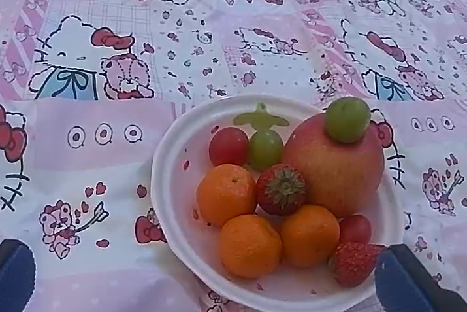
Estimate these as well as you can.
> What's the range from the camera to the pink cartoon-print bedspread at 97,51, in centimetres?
The pink cartoon-print bedspread at 97,51 sits about 36.7 cm away.
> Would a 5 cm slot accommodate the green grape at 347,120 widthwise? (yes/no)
yes
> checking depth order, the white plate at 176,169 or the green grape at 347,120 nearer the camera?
The green grape is nearer the lens.
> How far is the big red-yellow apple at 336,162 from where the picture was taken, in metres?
Its depth is about 0.262 m.
